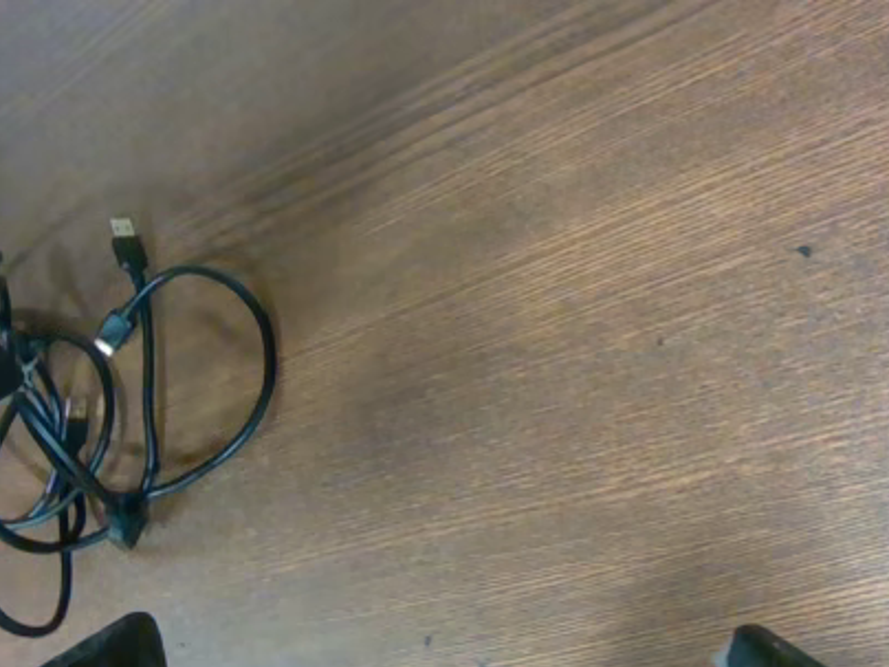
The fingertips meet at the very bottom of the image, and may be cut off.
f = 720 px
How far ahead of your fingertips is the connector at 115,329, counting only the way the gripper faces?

329 millimetres more.

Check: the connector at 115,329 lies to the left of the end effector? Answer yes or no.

yes

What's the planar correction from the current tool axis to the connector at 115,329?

You'd move 201 millimetres to the left and 70 millimetres down.

